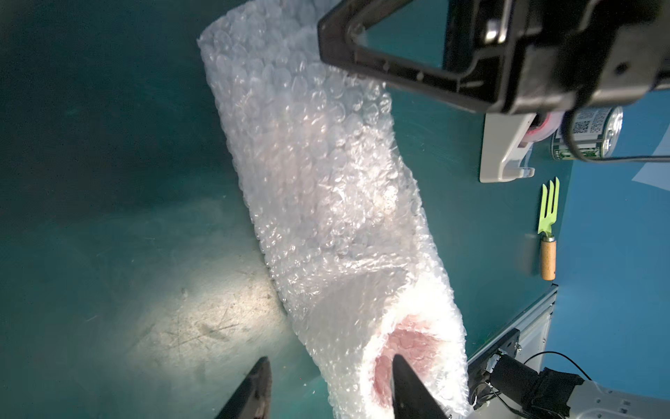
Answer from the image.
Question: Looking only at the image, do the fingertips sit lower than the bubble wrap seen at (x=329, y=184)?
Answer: Yes.

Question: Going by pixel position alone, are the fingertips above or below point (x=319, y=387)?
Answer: Above.

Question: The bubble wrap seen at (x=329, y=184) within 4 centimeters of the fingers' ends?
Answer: No.

